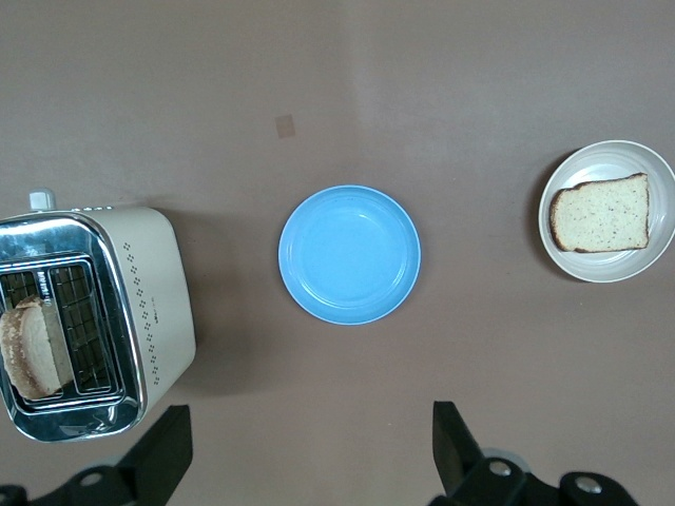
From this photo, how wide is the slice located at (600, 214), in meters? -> Approximately 0.139 meters
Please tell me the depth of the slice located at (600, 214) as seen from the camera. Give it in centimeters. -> Approximately 57.1 centimeters
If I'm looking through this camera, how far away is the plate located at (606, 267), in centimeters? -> Approximately 58.8 centimeters
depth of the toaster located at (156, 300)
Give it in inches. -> Approximately 19.3 inches
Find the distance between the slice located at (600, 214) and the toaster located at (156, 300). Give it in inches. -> Approximately 23.8 inches
